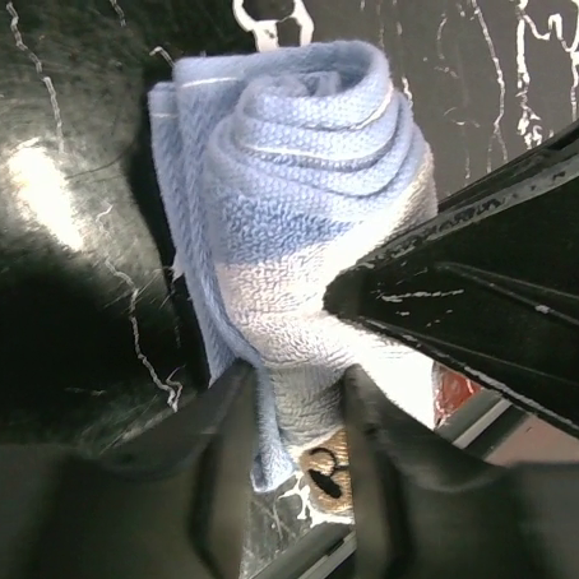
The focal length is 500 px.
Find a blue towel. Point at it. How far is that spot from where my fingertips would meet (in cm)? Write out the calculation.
Where the fingertips would meet: pixel (300, 375), depth ~ 14.9 cm
Blue towel: pixel (295, 158), depth ~ 10.5 cm
Forward = object depth - fingertip depth = 10.5 - 14.9 = -4.4 cm
Right of the fingertips ~ -0.1 cm
Down from the fingertips ~ -5.1 cm
Distance = sqrt(forward**2 + right**2 + down**2) = sqrt((-4.4)**2 + (-0.1)**2 + (-5.1)**2) = 6.7 cm
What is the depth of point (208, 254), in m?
0.13
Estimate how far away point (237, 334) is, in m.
0.13
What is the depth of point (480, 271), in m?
0.12
